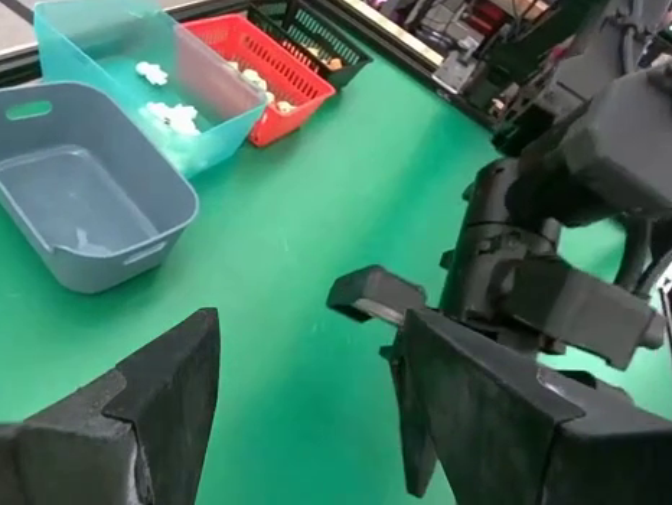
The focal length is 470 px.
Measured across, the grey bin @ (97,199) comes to 11.2 centimeters.
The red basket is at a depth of 53.8 centimeters.
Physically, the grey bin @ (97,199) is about 15.9 centimeters in length.
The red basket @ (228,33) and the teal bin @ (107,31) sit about 14.4 centimeters from each other.
